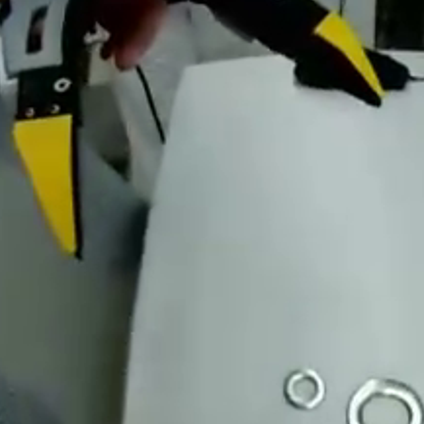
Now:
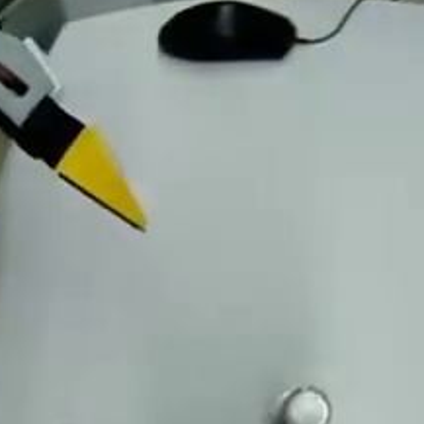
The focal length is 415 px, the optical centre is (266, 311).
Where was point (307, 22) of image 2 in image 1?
[412, 64]
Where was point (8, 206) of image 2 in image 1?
[176, 185]
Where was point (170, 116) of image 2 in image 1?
[330, 122]
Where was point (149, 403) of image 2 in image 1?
[396, 330]
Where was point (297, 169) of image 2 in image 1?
out of view
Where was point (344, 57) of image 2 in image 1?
out of view
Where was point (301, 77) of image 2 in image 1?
out of view
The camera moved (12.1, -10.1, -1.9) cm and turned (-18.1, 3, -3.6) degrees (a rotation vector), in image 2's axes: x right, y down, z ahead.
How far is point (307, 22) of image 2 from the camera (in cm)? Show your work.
Same point in image 1: (412, 64)
Lens distortion: too large to triangulate
Estimated depth ≈ 30.1 cm
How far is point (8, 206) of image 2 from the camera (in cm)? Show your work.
Same point in image 1: (176, 185)
Lens distortion: too large to triangulate
Estimated depth ≈ 25.8 cm
